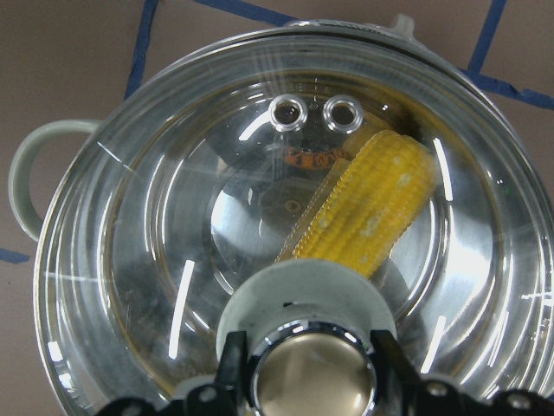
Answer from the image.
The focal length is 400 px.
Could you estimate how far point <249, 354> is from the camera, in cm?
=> ~14.0 cm.
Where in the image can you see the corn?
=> <371, 209>
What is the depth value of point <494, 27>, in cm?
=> ~29.1 cm.
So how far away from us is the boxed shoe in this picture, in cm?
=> Boxed shoe not found.
